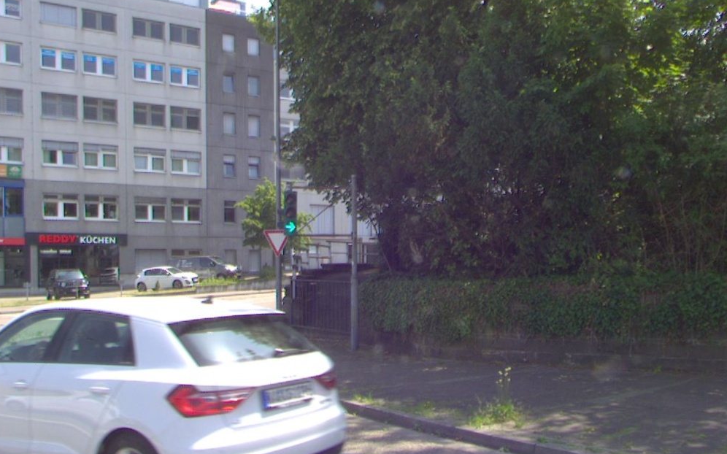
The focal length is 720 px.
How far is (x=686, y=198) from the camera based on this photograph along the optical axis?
37.0ft

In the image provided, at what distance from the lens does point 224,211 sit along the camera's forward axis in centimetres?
5421

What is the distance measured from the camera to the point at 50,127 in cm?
4812

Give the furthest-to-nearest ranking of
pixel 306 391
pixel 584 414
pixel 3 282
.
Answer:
pixel 3 282 → pixel 584 414 → pixel 306 391

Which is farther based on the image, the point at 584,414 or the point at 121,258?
the point at 121,258

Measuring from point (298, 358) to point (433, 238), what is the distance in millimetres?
9088

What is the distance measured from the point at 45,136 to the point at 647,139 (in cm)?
4533

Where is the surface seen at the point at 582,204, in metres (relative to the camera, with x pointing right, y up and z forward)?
(3.34, 0.32, 11.00)

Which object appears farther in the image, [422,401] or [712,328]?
[712,328]

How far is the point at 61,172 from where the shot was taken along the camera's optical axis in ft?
159

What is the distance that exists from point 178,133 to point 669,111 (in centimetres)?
4581

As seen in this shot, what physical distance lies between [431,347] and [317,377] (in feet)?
25.7

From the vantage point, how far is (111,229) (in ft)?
163

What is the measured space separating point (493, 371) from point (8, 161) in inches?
1742

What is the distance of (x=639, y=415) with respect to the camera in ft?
24.3

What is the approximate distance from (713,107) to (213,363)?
9.61m

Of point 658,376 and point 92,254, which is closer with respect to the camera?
point 658,376

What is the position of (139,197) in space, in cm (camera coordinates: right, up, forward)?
(-1591, 200, 5117)

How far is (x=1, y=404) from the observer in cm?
512

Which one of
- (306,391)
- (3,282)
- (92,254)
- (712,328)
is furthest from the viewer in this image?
(92,254)

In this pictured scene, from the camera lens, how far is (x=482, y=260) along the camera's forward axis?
1321cm

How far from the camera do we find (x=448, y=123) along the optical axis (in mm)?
12052

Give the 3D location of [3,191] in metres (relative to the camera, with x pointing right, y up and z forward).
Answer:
(-25.70, 2.38, 51.15)
